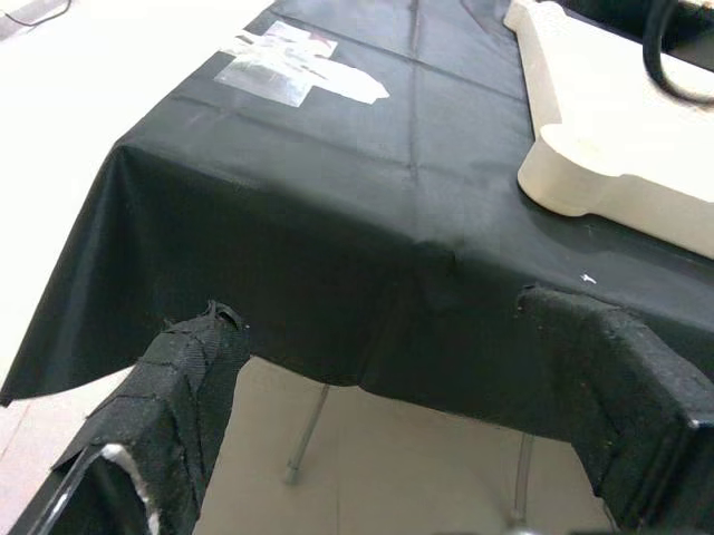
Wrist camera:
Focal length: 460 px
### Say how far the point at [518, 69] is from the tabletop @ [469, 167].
Best guess: 10.5 inches.

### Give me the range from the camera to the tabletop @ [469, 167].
Estimated at 11.3 inches.

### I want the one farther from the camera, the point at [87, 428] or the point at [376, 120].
Farther: the point at [376, 120]

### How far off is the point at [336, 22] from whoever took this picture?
It's roughly 16.3 inches from the lens.

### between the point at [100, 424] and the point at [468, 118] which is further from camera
I think the point at [468, 118].

